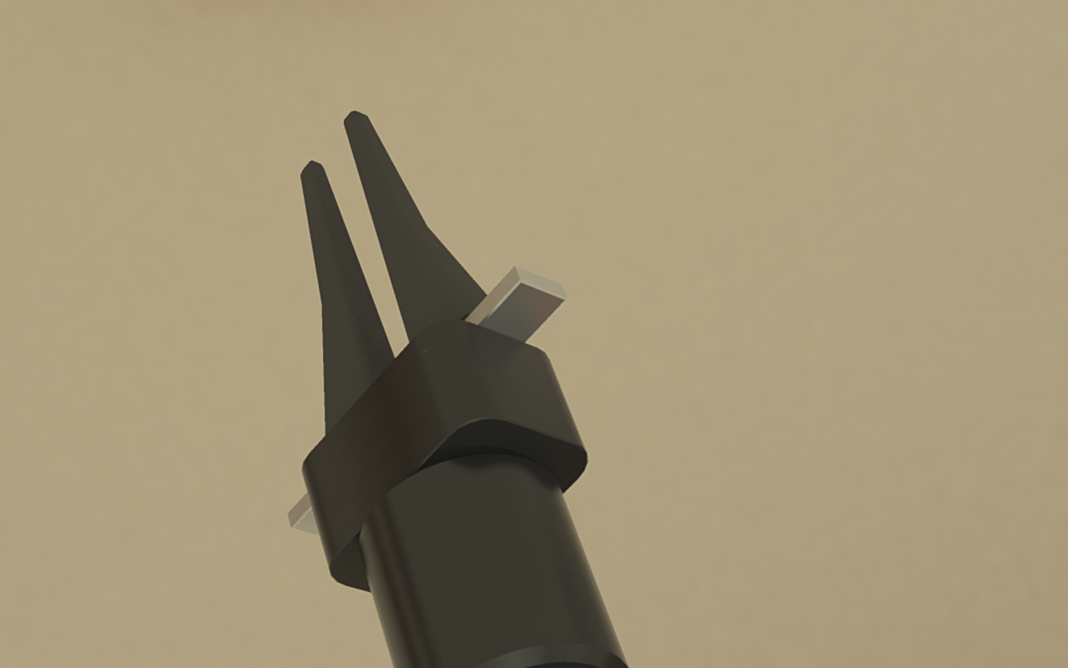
What's the camera depth reading for the point at (435, 490)?
[A] 114 centimeters
[B] 53 centimeters
[B] 53 centimeters

What's the camera depth reading for the point at (430, 360)?
[A] 91 centimeters
[B] 152 centimeters
[C] 33 centimeters
[D] 55 centimeters
[D] 55 centimeters

What's the camera depth reading for the point at (334, 243)?
[A] 63 centimeters
[B] 133 centimeters
[C] 30 centimeters
[D] 14 centimeters
[A] 63 centimeters

What's the camera depth reading for the point at (947, 189)?
[A] 189 centimeters
[B] 376 centimeters
[C] 95 centimeters
[A] 189 centimeters

